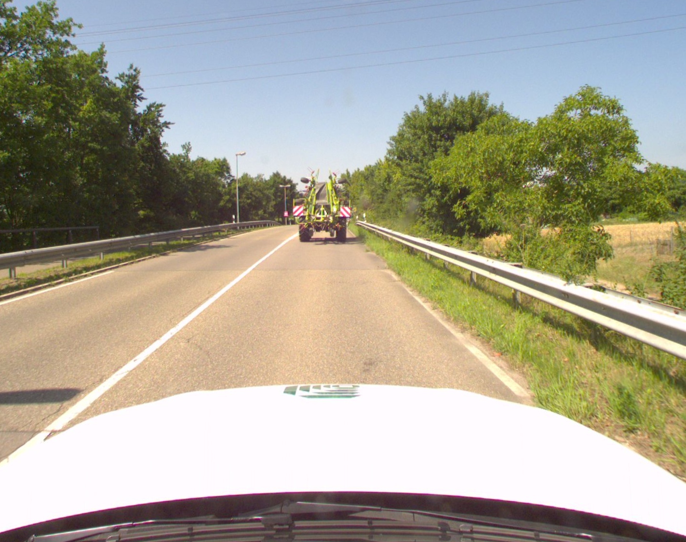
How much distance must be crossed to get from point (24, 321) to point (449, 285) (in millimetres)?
6892

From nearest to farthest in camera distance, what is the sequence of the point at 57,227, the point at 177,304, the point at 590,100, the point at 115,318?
the point at 115,318 → the point at 177,304 → the point at 590,100 → the point at 57,227

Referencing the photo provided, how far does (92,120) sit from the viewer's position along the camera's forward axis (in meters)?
19.8

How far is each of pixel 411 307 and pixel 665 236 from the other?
3.38 m

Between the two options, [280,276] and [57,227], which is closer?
[280,276]

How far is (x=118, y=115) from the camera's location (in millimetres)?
20543

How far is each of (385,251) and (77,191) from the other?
50.2 ft

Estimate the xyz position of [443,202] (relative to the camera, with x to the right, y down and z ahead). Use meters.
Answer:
(3.87, -2.67, 18.23)

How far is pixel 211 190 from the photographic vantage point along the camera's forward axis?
141 feet

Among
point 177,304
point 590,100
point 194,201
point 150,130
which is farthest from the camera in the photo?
point 194,201

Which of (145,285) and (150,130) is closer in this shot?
(145,285)

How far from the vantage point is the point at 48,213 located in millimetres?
18958

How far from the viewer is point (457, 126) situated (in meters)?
20.1

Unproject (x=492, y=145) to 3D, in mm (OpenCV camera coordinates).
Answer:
(3991, -3349, 12473)

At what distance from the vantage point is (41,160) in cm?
1659

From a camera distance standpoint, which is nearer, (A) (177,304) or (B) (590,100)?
(A) (177,304)

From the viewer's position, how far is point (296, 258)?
1523 cm

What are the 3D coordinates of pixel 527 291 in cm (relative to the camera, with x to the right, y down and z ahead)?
(215, 22, 575)

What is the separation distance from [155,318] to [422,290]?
15.0ft

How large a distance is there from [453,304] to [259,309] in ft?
9.56

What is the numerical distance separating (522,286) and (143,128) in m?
30.4

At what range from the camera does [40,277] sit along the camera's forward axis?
399 inches

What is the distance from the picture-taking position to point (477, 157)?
43.0 ft
